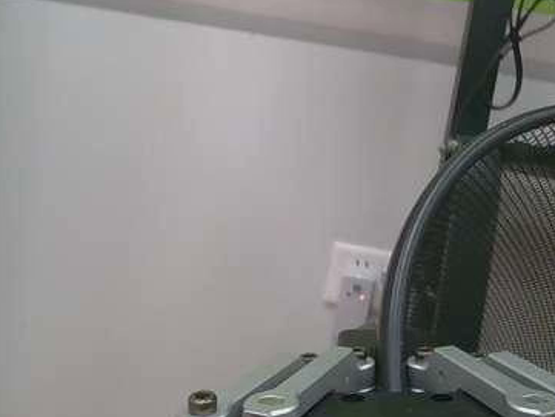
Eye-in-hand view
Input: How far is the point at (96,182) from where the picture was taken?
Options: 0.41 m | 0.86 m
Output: 0.86 m
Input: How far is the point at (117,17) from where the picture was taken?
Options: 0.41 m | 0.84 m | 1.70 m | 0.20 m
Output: 0.84 m
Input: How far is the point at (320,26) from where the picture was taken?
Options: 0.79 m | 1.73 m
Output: 0.79 m
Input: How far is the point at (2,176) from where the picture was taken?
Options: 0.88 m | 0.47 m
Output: 0.88 m
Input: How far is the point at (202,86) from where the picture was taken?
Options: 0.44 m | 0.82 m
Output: 0.82 m
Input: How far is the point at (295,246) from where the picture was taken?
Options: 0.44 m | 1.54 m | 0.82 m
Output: 0.82 m
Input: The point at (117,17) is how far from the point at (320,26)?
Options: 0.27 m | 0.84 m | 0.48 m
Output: 0.27 m
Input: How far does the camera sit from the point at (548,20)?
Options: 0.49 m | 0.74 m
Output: 0.74 m
